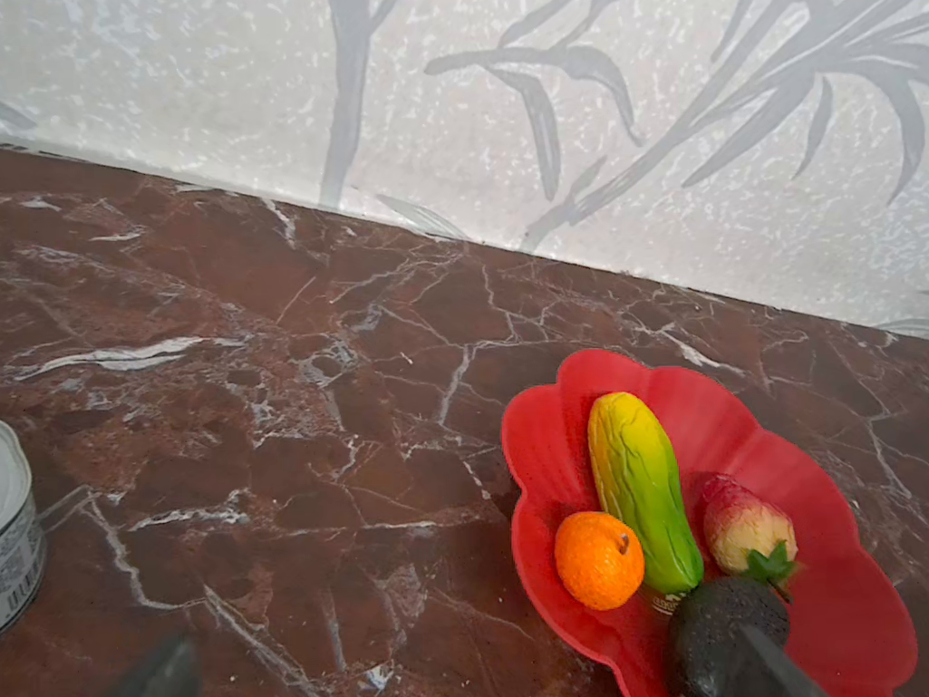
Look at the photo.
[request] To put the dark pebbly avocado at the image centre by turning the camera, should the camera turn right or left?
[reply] right
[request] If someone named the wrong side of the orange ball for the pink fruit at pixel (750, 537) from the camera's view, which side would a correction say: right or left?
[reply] right
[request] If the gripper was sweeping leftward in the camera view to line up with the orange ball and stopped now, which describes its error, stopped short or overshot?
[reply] overshot
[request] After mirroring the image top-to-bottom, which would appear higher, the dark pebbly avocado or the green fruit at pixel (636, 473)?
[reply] the dark pebbly avocado
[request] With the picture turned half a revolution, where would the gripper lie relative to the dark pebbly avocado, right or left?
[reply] right
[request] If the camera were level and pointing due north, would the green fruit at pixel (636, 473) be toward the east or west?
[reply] east
